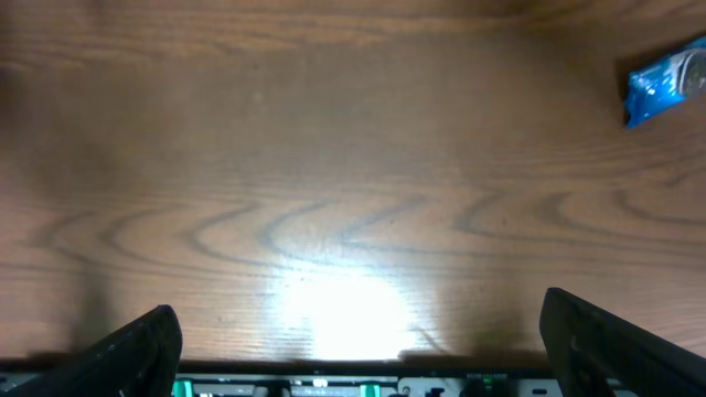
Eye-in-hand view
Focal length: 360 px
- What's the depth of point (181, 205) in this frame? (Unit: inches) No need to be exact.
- It's 17 in away.
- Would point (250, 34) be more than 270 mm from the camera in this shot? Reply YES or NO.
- YES
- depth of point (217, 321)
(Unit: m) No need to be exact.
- 0.45 m.
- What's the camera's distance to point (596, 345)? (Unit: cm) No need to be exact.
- Point (596, 345) sits about 7 cm away.
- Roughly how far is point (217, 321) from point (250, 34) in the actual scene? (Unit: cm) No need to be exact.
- 35 cm
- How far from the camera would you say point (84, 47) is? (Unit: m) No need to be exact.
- The camera is 0.44 m from point (84, 47).
